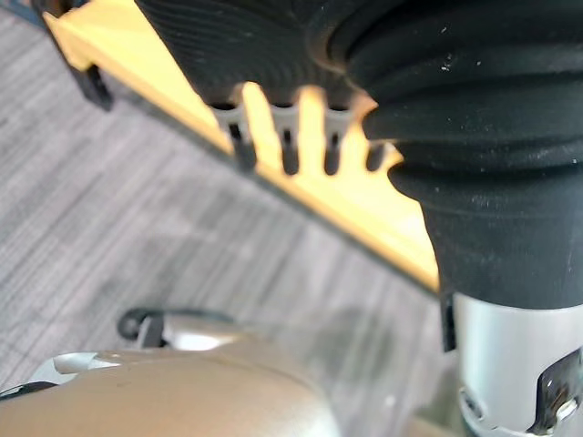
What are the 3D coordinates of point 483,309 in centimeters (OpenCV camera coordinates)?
(4.8, 2.2, 7.3)

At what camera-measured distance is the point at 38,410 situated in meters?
0.124

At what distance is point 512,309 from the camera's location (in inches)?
2.68

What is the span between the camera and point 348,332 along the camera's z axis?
0.582 m

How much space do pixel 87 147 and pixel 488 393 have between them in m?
0.652

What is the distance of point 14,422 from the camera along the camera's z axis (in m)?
0.115

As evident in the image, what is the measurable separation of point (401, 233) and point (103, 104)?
23.32 inches

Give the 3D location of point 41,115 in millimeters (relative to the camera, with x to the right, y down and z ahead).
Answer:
(-472, -201, 500)

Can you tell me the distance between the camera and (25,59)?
0.513 meters

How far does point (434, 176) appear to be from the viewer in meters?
0.066

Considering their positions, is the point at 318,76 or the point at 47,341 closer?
the point at 318,76

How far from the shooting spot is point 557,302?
6.3 cm

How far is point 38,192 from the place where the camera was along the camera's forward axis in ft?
1.552

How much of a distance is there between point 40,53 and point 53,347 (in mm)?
541

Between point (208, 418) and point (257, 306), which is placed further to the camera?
point (257, 306)

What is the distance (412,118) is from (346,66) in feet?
0.077

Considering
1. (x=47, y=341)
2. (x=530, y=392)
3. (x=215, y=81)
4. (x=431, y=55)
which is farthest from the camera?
(x=47, y=341)

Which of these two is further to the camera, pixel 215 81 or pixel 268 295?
pixel 268 295

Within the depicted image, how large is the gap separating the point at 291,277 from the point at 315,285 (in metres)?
0.057

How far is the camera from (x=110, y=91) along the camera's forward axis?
54.4cm

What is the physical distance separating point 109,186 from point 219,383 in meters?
0.523

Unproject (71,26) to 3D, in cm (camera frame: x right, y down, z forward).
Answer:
(-32.1, -27.8, 38.3)

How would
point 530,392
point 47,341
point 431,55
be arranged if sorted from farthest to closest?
1. point 47,341
2. point 530,392
3. point 431,55
